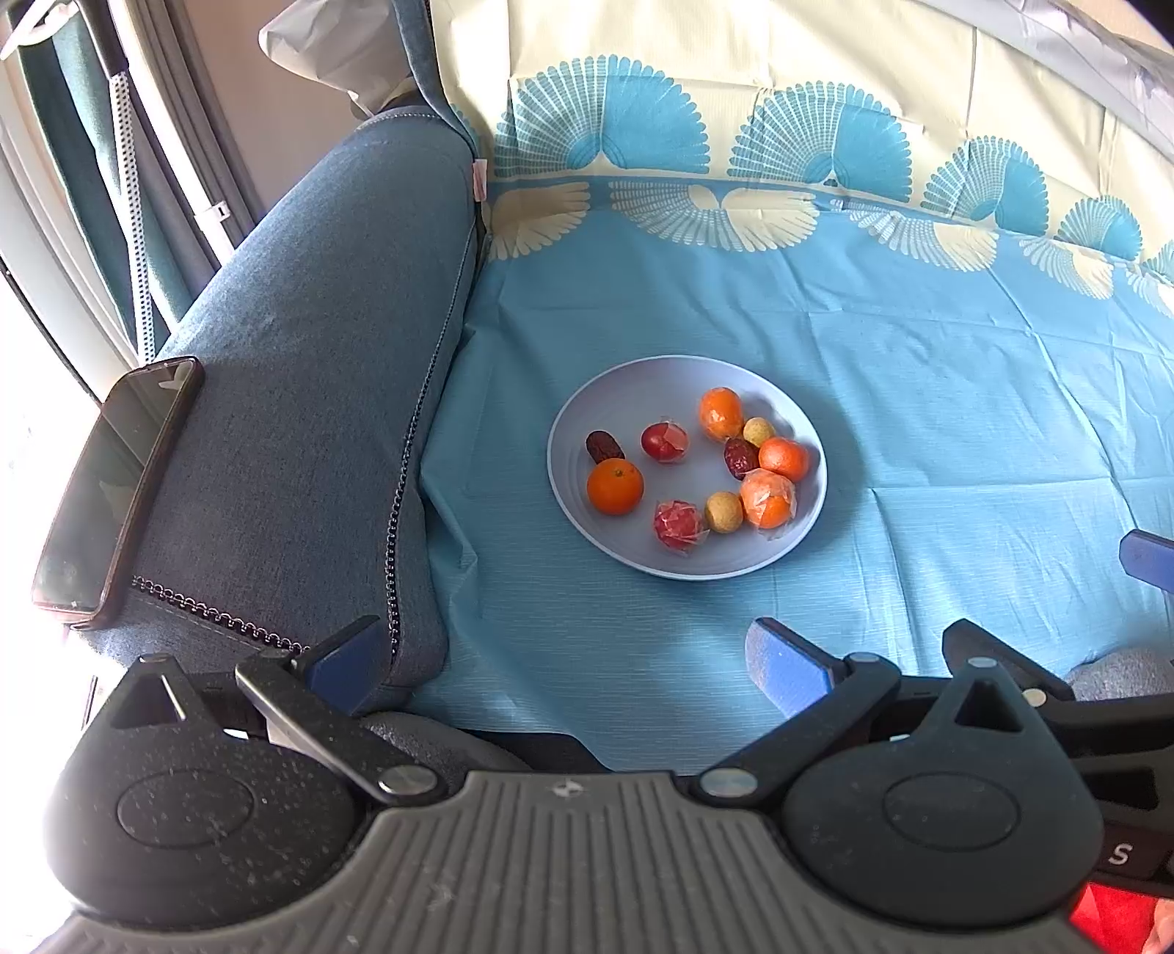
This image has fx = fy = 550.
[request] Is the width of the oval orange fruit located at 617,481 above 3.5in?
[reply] No
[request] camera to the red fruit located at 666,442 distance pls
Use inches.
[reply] 15.1in
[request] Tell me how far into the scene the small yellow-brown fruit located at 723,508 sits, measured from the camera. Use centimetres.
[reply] 34.9cm
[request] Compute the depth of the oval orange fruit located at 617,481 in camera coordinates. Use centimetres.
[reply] 36.2cm
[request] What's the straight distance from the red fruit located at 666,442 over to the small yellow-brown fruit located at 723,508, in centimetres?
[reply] 6.6cm
